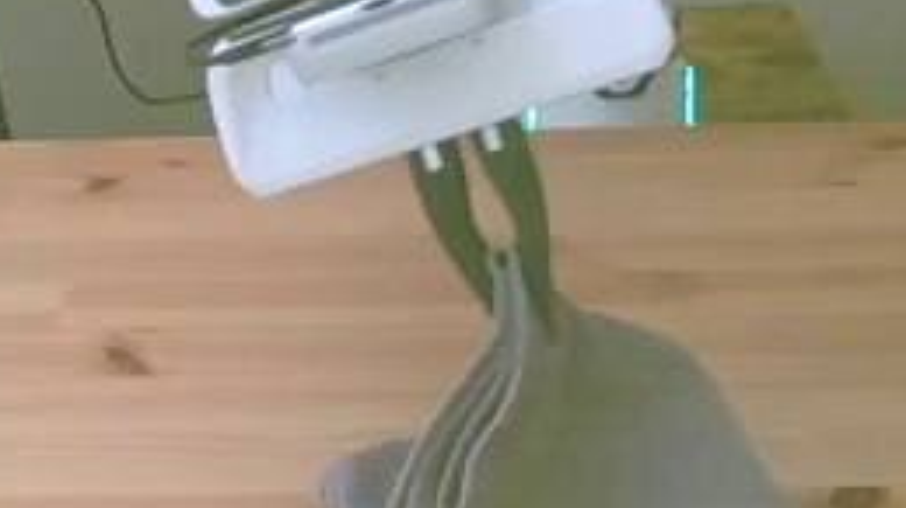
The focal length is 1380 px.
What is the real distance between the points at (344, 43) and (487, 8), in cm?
6.3
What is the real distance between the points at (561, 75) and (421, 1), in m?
0.066
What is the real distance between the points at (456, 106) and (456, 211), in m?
0.048
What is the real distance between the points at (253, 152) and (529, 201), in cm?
12.2
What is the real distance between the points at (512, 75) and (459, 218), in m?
0.068
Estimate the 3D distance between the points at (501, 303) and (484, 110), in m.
0.087
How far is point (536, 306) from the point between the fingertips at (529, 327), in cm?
1.8
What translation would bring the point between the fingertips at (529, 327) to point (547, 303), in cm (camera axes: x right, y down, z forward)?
0.6, -1.2, -1.5
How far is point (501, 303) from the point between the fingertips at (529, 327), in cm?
2.1
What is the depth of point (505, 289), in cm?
61.1
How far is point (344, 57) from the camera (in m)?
0.587
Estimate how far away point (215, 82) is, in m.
0.590
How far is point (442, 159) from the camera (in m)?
0.595
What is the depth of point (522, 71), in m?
0.573
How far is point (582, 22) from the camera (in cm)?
56.5
